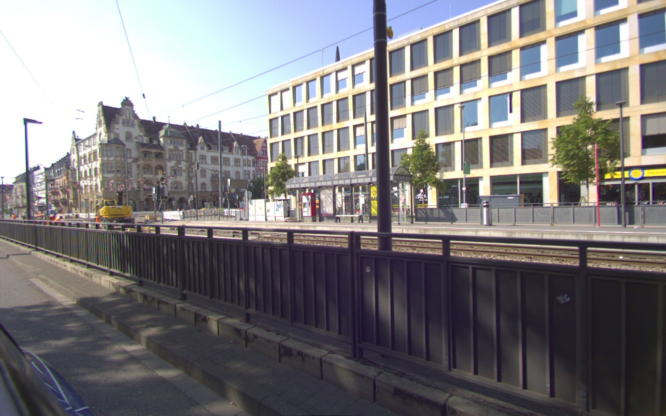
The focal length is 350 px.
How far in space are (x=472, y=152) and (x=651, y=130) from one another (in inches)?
510

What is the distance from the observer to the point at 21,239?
1272cm

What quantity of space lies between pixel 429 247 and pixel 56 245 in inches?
416

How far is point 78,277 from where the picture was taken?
6966 mm

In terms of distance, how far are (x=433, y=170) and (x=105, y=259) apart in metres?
27.4

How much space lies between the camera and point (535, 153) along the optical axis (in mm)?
30736

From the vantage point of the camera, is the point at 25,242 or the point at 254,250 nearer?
the point at 254,250

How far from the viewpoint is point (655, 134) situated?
25541 millimetres

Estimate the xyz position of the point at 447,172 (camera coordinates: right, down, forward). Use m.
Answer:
(12.38, -3.40, 35.66)

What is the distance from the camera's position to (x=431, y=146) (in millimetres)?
36702

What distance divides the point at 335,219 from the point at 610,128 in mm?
17695

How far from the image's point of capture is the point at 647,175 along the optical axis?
26.0m

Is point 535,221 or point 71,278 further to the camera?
point 535,221

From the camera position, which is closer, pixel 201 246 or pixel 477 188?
pixel 201 246

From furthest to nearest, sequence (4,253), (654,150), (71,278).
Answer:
1. (654,150)
2. (4,253)
3. (71,278)

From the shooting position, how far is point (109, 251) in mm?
6274

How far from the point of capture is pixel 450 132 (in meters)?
35.8

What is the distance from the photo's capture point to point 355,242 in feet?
46.9

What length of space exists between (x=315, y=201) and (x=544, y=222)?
1327cm

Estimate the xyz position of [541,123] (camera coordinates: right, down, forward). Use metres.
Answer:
(18.53, -6.99, 30.06)

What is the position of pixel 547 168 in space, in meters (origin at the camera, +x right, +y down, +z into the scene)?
(18.92, -3.24, 29.85)

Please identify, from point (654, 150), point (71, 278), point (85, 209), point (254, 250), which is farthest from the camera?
point (85, 209)

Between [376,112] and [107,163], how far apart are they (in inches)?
3352
